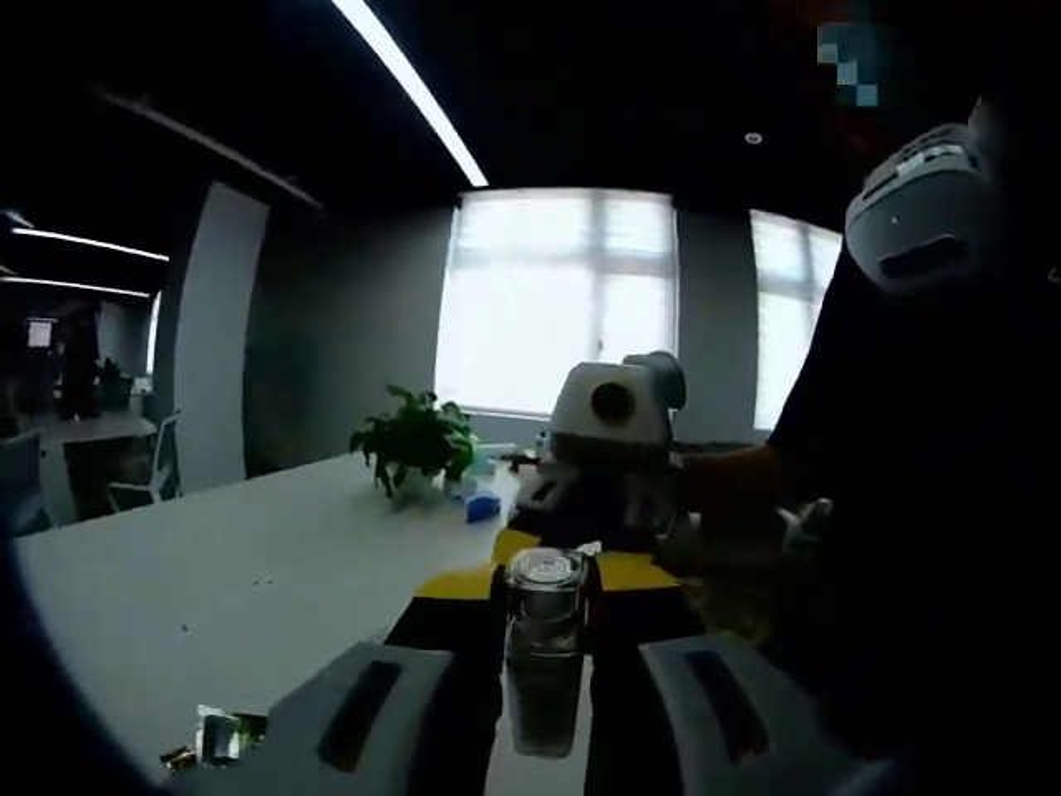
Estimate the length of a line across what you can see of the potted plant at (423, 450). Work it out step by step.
Physical span ≈ 33.4 cm
Endpoints: (375, 416), (459, 477)
Span in pixels = √((459 − 375)² + (477 − 416)²) = 104 px
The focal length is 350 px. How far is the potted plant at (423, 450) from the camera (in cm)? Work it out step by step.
Distance from the camera = focal length × physical span / span in pixels = 350 × 33.4 / 104 = 112.4 cm
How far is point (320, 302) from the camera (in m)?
2.75
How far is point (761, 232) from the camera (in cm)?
219.4
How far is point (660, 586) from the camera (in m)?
0.08
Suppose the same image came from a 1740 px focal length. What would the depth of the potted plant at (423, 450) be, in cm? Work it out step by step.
Distance from the camera = focal length × physical span / span in pixels = 1740 × 33.4 / 104 = 558.8 cm
